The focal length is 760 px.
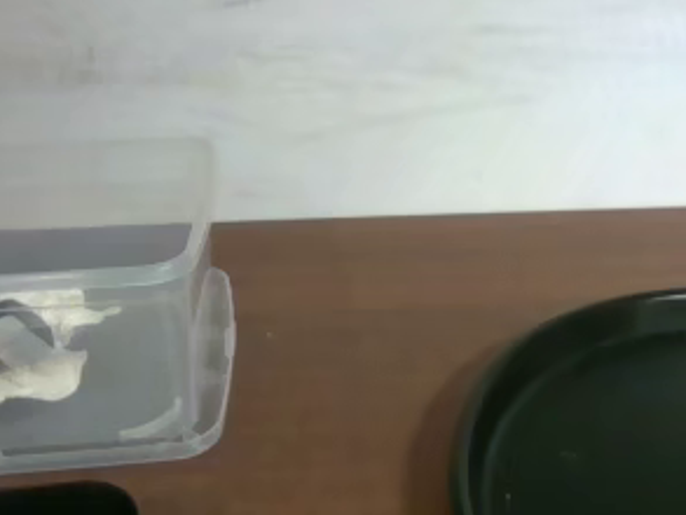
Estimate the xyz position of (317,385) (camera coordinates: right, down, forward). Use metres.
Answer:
(-0.014, 0.071, 0.418)

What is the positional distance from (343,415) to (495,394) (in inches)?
3.11

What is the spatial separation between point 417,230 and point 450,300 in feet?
0.38

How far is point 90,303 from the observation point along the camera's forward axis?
0.35 metres

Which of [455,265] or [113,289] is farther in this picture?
[455,265]

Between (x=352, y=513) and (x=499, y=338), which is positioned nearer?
(x=352, y=513)

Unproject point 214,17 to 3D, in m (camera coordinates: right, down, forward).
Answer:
(-0.093, -0.172, 0.562)

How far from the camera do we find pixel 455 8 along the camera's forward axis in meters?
0.57

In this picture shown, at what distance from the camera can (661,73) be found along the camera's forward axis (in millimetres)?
595

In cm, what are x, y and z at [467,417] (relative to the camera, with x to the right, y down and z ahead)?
(5.9, 7.7, 36.1)

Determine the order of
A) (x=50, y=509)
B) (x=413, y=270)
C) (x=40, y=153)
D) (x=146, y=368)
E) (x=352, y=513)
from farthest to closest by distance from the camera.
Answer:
1. (x=40, y=153)
2. (x=413, y=270)
3. (x=146, y=368)
4. (x=352, y=513)
5. (x=50, y=509)

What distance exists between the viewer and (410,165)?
0.62 meters

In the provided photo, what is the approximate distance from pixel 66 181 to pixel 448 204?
1.010ft

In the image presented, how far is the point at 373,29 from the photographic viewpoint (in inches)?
22.50

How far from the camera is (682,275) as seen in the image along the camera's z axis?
533 mm

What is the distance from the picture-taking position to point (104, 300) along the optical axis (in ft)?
1.13

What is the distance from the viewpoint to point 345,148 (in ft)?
2.00

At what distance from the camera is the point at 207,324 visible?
46.7cm

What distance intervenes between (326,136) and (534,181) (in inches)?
6.84

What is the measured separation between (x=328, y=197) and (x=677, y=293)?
280 millimetres

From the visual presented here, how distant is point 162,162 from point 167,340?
274 mm

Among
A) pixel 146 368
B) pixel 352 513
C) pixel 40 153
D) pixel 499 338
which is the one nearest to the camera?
pixel 352 513

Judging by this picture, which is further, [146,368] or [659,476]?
[146,368]
